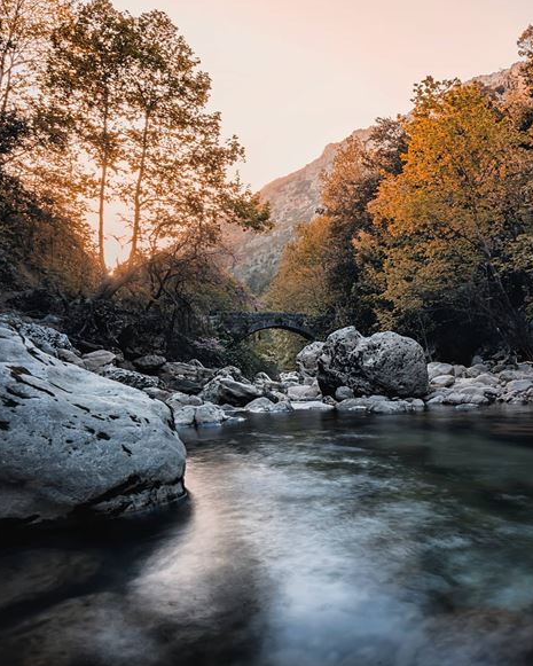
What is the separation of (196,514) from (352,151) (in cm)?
4217

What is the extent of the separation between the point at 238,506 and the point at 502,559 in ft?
9.16

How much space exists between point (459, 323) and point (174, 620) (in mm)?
31126

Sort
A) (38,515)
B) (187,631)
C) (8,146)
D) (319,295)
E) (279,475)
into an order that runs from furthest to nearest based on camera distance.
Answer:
(319,295) → (8,146) → (279,475) → (38,515) → (187,631)

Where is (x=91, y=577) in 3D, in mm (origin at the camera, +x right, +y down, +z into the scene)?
(-1305, 1817, 3618)

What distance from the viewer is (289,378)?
32702mm

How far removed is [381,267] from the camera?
32.4 m

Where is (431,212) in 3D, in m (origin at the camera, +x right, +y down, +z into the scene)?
(7.40, -5.39, 22.16)

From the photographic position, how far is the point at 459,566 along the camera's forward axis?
12.3 feet

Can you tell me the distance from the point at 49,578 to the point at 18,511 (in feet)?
4.07

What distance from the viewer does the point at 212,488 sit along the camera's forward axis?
20.8ft

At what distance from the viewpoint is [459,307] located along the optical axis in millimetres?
26954

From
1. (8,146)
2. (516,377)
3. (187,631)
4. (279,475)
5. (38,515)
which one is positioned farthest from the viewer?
(516,377)

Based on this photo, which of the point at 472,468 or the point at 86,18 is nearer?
the point at 472,468

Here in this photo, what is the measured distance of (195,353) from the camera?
79.4ft

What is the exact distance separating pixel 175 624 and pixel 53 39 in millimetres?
24395

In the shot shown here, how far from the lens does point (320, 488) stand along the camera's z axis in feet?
20.6

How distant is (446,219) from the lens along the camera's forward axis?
22.3 m

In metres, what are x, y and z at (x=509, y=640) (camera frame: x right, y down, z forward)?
(1.35, 1.70, 2.67)

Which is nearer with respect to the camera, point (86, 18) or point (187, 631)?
point (187, 631)

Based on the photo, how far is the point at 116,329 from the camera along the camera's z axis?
21206 millimetres

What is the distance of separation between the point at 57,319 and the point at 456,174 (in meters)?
18.2

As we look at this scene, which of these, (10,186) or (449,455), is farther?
(10,186)
